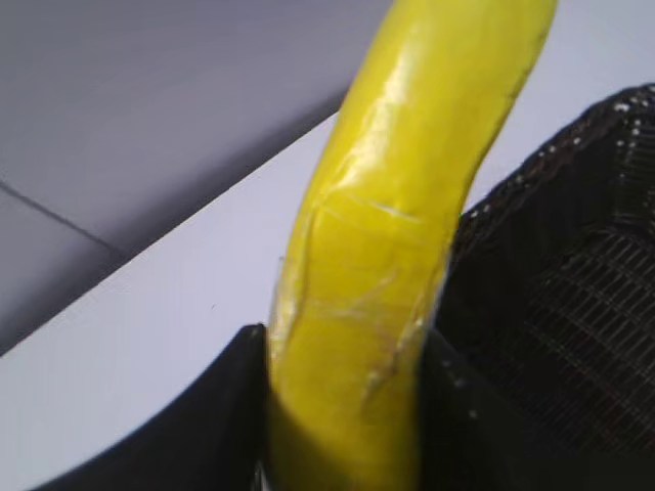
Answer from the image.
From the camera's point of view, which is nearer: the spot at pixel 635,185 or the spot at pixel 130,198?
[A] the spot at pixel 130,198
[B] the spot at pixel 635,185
B

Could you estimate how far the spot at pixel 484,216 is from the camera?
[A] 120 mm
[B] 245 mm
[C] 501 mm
B

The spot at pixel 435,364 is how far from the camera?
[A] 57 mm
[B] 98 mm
B

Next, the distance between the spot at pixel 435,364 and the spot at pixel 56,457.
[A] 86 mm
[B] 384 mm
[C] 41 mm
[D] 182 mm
B

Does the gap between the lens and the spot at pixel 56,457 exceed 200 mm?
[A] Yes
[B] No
A

